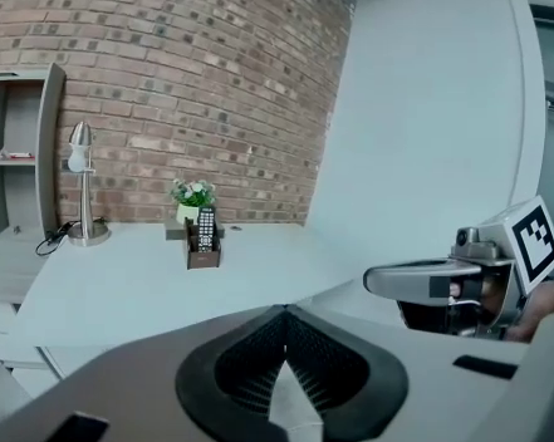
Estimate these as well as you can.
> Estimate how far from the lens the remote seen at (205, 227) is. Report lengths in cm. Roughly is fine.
I'd say 57 cm.
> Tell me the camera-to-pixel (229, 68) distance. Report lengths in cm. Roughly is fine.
Its depth is about 71 cm.
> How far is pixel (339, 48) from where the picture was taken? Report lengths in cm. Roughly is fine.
Looks like 97 cm.
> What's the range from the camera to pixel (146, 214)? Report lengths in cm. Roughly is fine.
The depth is 75 cm.
